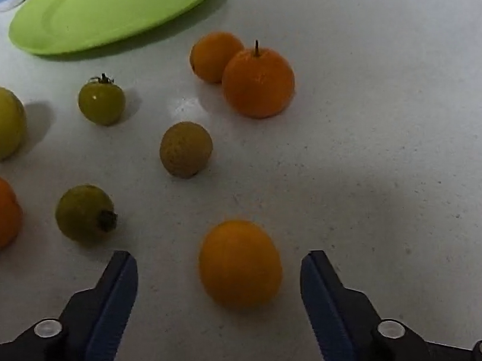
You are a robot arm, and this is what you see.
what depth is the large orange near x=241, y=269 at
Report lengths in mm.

128 mm.

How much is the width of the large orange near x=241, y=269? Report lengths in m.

0.031 m.

